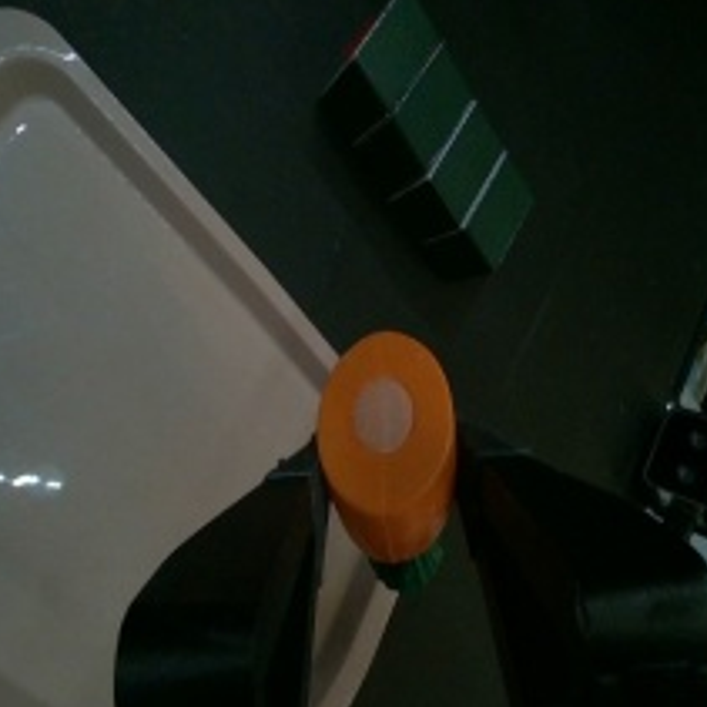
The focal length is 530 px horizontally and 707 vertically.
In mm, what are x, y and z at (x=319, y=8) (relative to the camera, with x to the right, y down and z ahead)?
(-15, -117, 239)

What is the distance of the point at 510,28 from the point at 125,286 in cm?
22.3

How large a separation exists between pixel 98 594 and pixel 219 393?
0.07 meters

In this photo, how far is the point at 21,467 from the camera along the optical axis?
0.19 m

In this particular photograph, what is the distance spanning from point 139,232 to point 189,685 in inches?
6.59

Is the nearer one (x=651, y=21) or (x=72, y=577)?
(x=72, y=577)

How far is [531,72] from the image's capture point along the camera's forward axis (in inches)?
11.48

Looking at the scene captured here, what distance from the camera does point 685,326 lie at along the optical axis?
0.35 meters

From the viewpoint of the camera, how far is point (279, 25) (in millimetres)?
231

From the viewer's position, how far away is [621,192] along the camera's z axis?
0.32m

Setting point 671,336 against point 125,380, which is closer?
point 125,380

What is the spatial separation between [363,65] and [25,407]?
163mm

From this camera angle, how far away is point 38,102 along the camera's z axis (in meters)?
0.19

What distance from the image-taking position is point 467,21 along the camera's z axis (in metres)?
0.27

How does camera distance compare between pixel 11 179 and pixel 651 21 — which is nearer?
pixel 11 179

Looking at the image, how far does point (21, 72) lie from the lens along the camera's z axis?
0.19m

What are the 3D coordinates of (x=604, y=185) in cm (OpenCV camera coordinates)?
(15.3, -7.6, 31.3)

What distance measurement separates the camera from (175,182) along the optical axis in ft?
0.69

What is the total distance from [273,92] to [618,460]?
0.850ft

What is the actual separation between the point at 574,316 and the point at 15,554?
284 millimetres

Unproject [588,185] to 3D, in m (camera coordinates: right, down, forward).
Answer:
(0.140, -0.075, 0.307)
